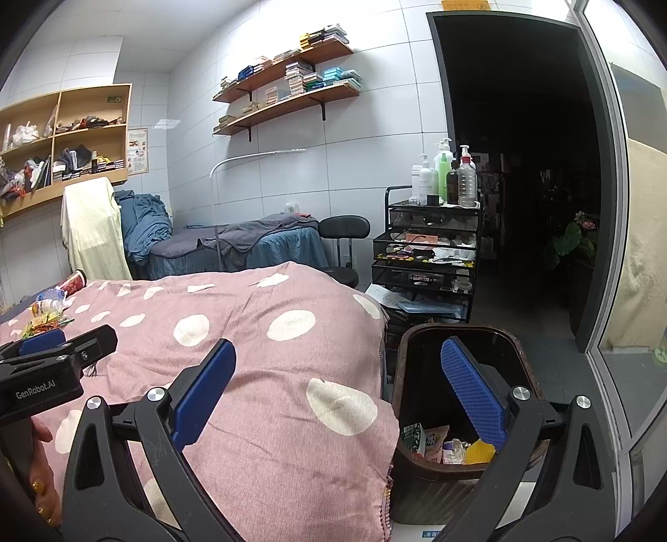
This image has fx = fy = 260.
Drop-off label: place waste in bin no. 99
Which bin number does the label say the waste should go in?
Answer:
The label says it should go in bin no. 99.
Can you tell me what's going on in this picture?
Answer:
Gripper jaws with blue pads reach into a white-tiled room with a table under a pink polka-dot cloth, a bin holding some rubbish, a black rack of bottles and wall shelves stacked with small items.
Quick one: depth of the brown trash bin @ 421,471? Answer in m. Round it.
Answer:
around 0.18 metres
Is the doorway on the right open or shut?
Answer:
It is open, with a dark space beyond it.
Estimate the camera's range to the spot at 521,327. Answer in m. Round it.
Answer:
around 1.44 metres
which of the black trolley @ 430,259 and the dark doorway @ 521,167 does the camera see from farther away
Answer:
the dark doorway
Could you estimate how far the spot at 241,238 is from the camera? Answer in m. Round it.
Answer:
around 1.09 metres
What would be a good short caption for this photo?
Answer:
Robot grippers in a cluttered tiled room
